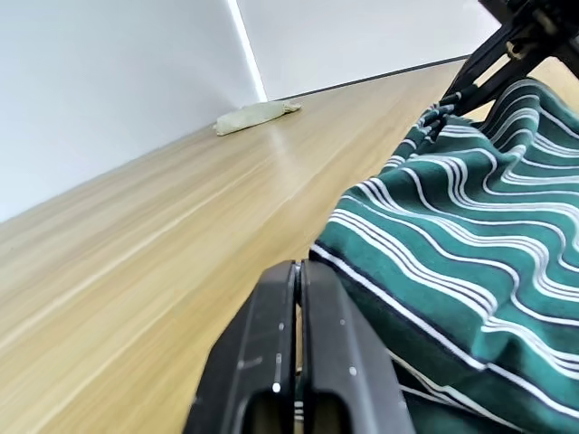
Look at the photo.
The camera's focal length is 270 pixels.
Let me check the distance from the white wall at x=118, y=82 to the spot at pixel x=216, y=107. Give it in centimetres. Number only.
26.5
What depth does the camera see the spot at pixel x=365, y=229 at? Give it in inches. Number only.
4.0
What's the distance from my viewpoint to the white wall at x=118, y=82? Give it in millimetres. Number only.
603
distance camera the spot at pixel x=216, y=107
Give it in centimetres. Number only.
81.1
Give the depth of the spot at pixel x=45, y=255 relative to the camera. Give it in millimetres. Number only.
348
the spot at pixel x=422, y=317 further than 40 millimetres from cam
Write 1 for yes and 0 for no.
1
